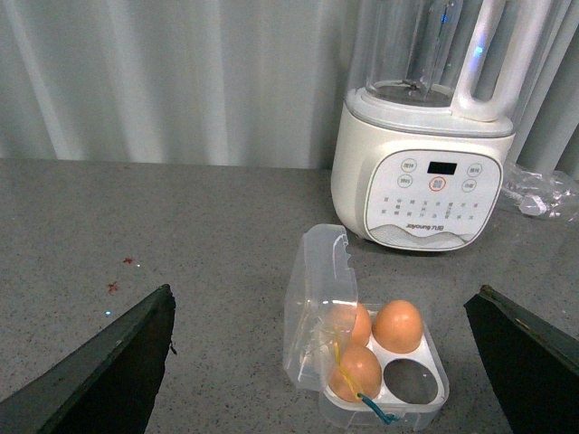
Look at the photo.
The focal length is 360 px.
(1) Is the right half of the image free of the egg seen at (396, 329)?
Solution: No.
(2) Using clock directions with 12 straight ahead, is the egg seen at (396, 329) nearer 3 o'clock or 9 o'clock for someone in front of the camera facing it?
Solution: 9 o'clock.
